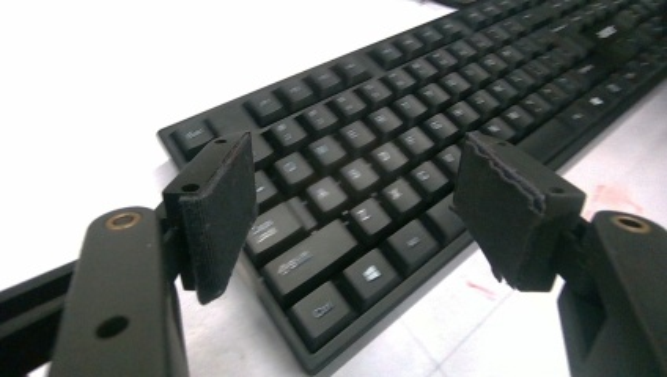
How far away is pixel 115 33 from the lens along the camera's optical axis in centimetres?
22.1

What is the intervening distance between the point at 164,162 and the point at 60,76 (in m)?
0.091

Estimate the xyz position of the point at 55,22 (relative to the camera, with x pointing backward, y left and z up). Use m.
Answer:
(-0.219, 0.179, 0.107)

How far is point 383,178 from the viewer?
162mm

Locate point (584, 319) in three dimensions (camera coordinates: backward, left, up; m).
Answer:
(-0.068, -0.051, -0.027)

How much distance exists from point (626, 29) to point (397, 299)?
0.976 feet

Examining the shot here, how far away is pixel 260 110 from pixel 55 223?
0.103 metres

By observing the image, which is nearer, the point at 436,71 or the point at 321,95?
the point at 321,95

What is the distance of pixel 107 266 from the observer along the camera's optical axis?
0.062 m

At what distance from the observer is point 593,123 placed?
203 mm

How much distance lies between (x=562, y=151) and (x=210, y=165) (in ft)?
0.629

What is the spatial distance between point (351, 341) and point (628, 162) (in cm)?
21.2

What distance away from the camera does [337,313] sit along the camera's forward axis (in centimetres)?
12.5

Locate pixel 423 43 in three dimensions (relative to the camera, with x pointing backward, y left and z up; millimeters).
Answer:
(-222, -60, 95)

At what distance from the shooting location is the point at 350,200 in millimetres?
152

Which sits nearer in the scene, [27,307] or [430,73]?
[27,307]

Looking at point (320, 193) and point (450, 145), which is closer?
point (320, 193)

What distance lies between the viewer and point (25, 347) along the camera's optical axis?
59 millimetres

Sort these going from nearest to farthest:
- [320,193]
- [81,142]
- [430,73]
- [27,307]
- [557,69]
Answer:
[27,307] < [320,193] < [81,142] < [430,73] < [557,69]

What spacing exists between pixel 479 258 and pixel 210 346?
12.5cm

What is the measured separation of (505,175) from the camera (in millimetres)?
87

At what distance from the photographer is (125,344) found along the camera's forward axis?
0.157ft

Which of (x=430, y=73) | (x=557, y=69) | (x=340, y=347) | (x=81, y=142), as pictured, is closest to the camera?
(x=340, y=347)
